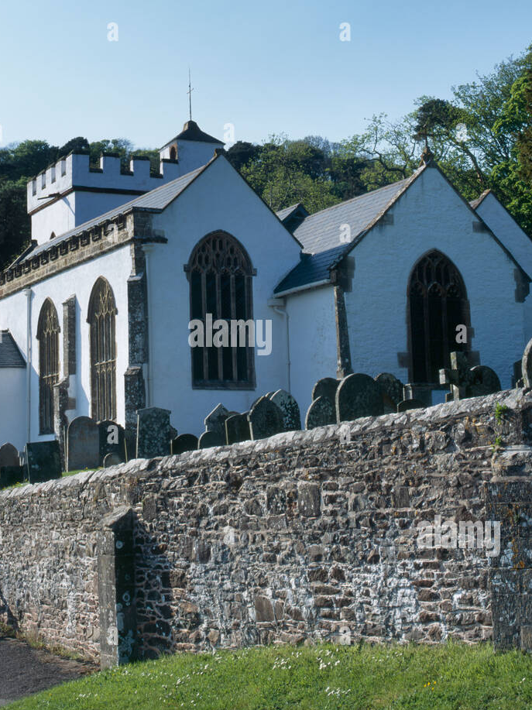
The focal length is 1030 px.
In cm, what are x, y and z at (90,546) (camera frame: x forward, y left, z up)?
(1471, 251, -275)

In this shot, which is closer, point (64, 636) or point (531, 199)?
point (64, 636)

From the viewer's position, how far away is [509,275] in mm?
35290

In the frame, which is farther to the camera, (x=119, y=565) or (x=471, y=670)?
(x=119, y=565)

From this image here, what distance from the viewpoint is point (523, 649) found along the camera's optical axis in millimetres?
8699

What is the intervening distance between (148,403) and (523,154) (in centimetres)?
1294

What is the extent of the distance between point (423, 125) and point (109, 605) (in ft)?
180

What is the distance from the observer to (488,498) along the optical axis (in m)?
9.16

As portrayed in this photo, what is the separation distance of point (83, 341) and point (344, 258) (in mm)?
10045

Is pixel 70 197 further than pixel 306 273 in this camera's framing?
Yes

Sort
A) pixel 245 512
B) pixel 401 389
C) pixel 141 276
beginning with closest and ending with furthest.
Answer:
pixel 245 512, pixel 401 389, pixel 141 276

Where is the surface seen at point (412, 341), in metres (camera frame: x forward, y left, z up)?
(33.51, -4.72, 0.42)

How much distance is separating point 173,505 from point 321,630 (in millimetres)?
3045

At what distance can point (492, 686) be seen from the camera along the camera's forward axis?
8.28 meters

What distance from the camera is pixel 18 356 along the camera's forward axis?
41.8 m

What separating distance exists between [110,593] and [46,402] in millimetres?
27182

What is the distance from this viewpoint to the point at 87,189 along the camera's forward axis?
4796 cm

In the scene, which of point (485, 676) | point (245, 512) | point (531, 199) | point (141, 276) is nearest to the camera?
point (485, 676)

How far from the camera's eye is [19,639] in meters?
16.6

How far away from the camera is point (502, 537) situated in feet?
29.4

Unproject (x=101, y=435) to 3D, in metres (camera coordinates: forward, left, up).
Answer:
(28.87, 4.62, -2.27)

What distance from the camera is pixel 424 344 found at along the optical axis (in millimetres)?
33770

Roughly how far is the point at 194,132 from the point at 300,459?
4045 centimetres
